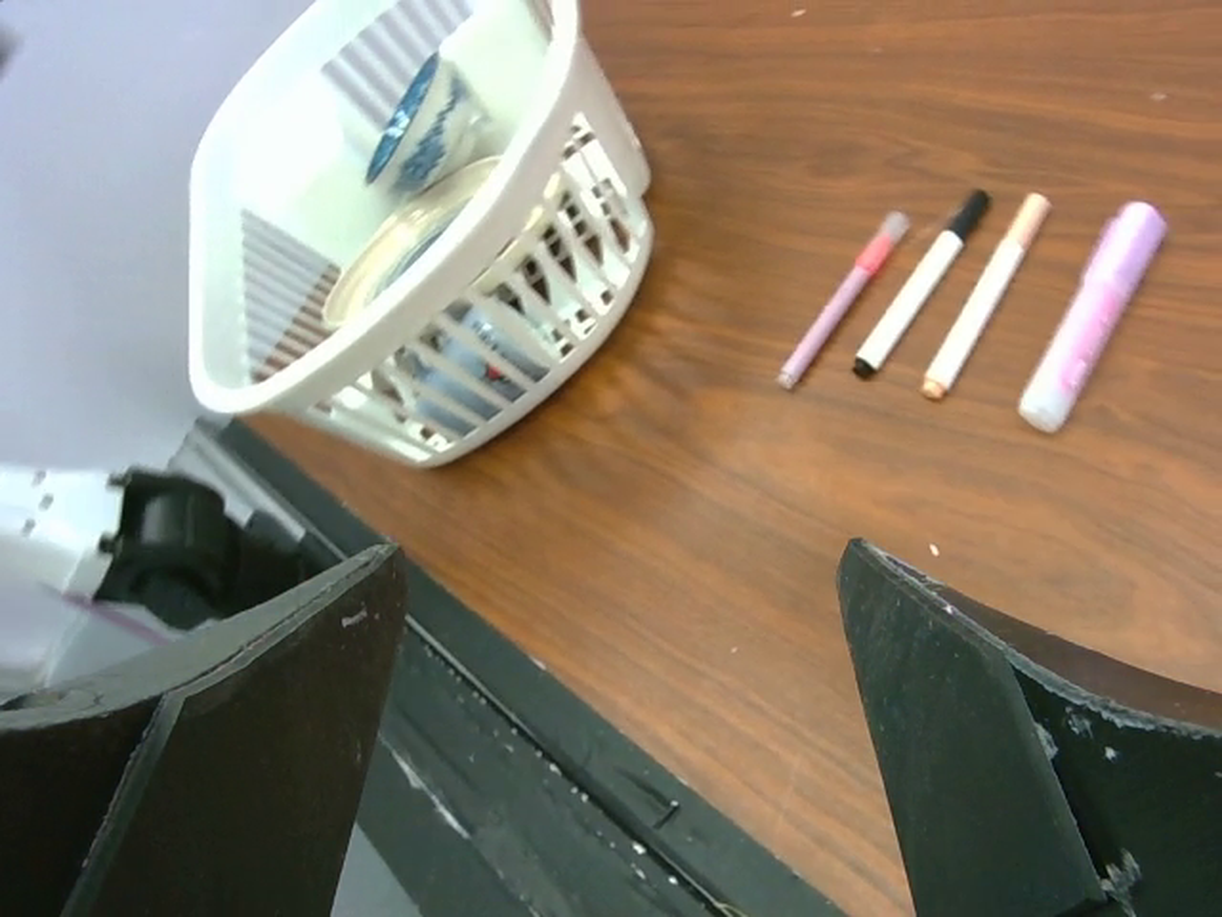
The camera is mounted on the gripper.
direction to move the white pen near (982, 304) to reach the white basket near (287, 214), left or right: left
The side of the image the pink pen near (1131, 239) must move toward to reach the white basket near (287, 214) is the left.
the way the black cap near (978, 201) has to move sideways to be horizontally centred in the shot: left.
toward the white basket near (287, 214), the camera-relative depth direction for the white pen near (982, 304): farther
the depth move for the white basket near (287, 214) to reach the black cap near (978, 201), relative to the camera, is closer
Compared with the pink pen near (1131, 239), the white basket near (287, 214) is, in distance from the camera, farther.
